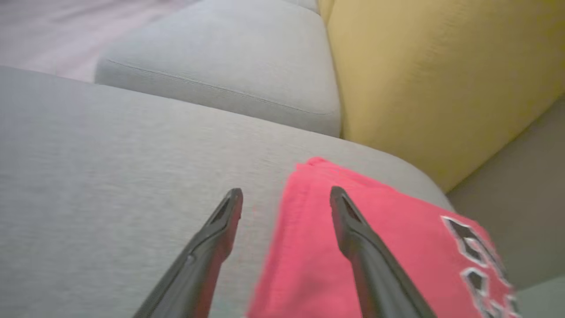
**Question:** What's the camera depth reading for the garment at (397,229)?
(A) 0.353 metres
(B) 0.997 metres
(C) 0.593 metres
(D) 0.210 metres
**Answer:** (D) 0.210 metres

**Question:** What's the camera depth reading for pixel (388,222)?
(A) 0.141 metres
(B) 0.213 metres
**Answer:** (B) 0.213 metres

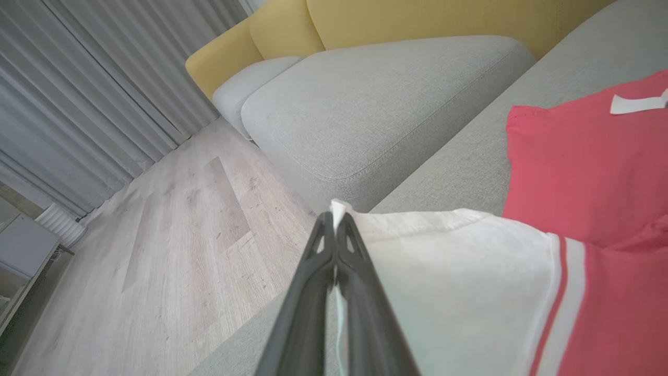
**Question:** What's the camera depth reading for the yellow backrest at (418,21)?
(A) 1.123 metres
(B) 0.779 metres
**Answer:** (B) 0.779 metres

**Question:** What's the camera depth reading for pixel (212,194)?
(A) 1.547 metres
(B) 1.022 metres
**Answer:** (A) 1.547 metres

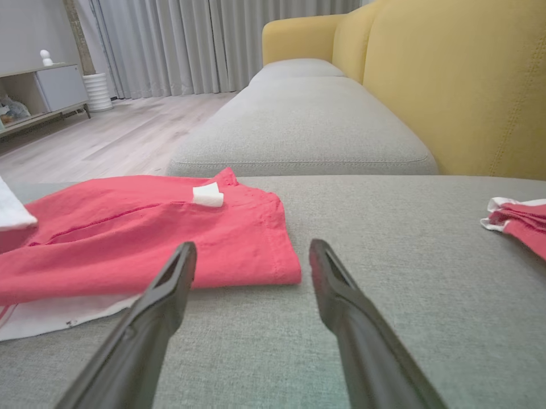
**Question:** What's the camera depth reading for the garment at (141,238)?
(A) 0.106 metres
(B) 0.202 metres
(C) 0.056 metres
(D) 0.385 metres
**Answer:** (B) 0.202 metres

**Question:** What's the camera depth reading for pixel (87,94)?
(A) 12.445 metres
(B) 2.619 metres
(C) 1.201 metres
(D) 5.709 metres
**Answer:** (B) 2.619 metres

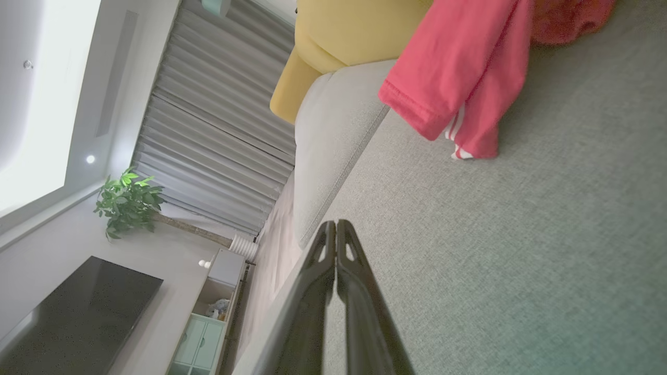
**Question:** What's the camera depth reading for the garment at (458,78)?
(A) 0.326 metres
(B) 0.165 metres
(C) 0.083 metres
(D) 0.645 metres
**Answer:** (B) 0.165 metres

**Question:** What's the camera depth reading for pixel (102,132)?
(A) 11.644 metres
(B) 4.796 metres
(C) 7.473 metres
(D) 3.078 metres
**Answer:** (D) 3.078 metres

